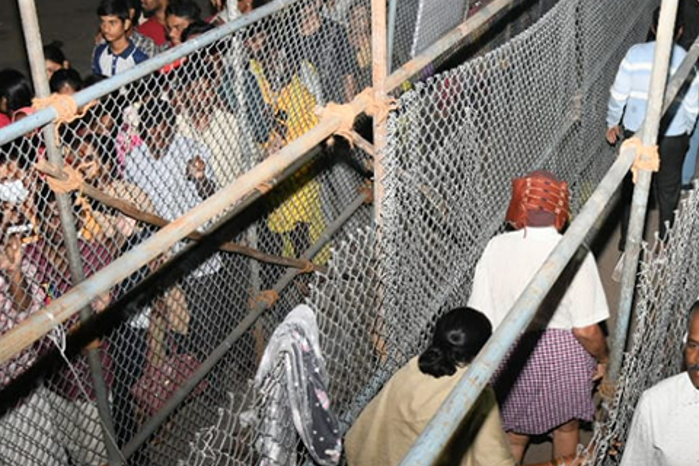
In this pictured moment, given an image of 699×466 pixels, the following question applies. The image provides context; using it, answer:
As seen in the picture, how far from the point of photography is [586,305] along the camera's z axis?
504 cm

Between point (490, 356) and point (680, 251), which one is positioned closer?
point (490, 356)

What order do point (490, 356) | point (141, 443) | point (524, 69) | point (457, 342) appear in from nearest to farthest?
point (490, 356) < point (457, 342) < point (141, 443) < point (524, 69)

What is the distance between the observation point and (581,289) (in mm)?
5037

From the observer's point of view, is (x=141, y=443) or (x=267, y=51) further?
(x=267, y=51)

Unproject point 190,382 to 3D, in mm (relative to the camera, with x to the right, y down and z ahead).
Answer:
(-794, 760, 5679)

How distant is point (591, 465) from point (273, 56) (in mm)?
3803

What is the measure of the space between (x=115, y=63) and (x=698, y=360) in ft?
18.0

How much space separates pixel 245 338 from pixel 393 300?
1167 millimetres

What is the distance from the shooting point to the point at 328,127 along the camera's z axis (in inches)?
194

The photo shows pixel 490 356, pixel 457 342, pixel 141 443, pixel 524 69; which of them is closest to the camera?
pixel 490 356

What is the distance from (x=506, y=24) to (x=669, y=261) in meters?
5.54

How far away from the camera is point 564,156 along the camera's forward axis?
7948 millimetres

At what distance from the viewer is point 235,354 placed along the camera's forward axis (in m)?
6.32

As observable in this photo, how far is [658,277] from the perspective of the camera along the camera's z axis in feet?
14.6

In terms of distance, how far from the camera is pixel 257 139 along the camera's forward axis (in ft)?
21.8

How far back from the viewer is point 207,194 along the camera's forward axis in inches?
245

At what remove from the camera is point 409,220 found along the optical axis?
231 inches

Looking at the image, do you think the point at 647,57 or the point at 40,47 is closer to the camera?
the point at 40,47

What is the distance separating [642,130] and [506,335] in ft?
6.00

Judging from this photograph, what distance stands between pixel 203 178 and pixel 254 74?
0.99 meters

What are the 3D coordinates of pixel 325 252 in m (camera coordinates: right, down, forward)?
(-0.13, 0.12, 6.71)

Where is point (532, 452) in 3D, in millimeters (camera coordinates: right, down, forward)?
(1092, 1310, 6452)
